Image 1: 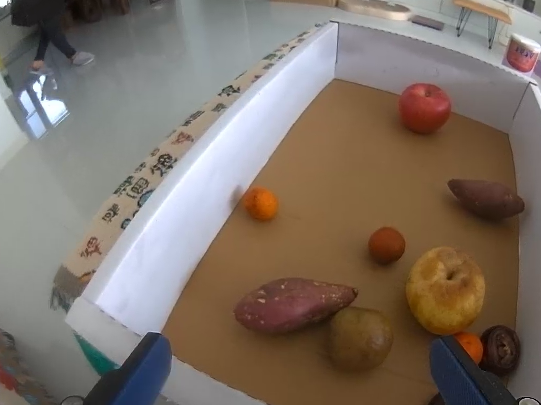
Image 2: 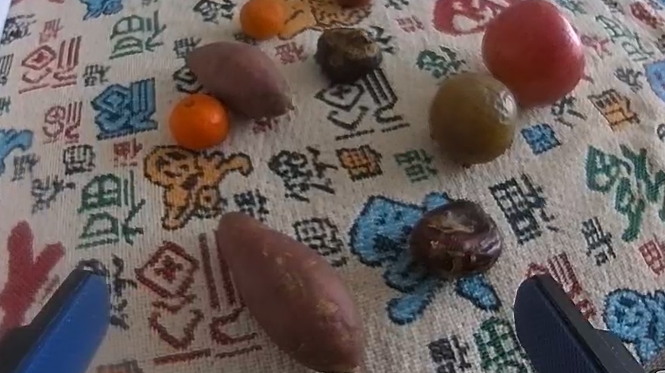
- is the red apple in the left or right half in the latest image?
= right
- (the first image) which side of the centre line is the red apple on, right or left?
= right
